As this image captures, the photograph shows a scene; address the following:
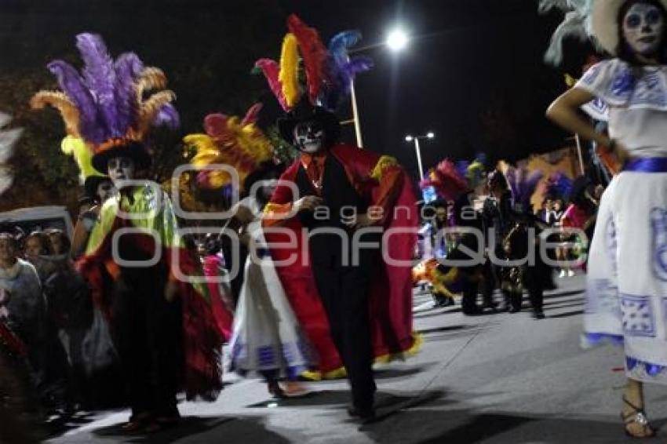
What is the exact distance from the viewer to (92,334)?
6.17 m

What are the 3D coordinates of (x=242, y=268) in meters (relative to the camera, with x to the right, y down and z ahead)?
(-0.83, 0.43, 8.16)

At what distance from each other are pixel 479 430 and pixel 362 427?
0.70 metres

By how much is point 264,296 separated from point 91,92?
6.13 feet

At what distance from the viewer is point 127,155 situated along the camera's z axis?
5.88 metres

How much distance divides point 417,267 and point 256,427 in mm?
8742

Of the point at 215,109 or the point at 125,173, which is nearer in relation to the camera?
the point at 125,173

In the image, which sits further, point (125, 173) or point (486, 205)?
point (486, 205)

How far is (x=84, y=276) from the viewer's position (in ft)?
19.9

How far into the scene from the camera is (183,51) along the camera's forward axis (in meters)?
21.3

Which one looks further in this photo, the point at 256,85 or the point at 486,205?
the point at 256,85

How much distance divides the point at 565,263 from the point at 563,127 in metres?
11.5

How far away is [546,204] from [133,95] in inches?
556

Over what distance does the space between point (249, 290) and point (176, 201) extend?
5.49 feet

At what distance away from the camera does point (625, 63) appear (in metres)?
4.13

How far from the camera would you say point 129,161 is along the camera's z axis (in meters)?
5.89

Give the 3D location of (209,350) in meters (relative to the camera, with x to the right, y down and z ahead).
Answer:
(-0.85, 0.88, 6.09)

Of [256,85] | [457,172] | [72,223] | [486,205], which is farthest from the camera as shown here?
[256,85]

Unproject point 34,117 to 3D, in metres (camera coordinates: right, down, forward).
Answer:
(-7.44, -2.61, 22.25)

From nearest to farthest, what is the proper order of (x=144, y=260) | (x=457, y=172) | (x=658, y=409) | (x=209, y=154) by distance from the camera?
(x=658, y=409) → (x=144, y=260) → (x=209, y=154) → (x=457, y=172)

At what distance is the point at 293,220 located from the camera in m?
5.84

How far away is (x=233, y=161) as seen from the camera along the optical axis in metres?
6.96

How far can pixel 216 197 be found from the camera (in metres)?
8.60
